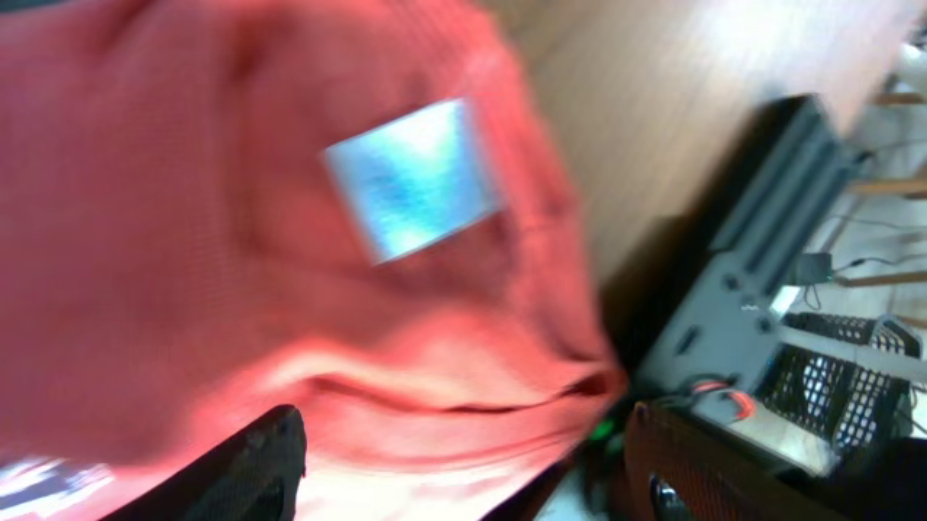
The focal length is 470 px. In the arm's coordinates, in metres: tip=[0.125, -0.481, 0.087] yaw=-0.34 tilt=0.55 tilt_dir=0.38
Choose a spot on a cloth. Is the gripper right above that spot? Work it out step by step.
Cloth: at (200, 304)
Where the gripper would land: (404, 369)
Error right in the picture ~ -0.050 m
Error up in the picture ~ 0.019 m
Picture right, in the arm's axes = (cos(yaw), sin(yaw)) = (cos(-0.34), sin(-0.34)) = (0.943, -0.333)
Picture up, in the arm's axes = (-sin(yaw), cos(yaw)) = (0.333, 0.943)
Move = error right * picture right + error up * picture up = -0.050 * (0.943, -0.333) + 0.019 * (0.333, 0.943) = (-0.041, 0.035) m
Target = tip + move = (0.125, -0.481) + (-0.041, 0.035) = (0.084, -0.446) m
Length of the move = sqrt((-0.041)**2 + 0.035**2) = 0.054 m
Lined up (within 0.02 m)? 0.054 >= 0.02, so no
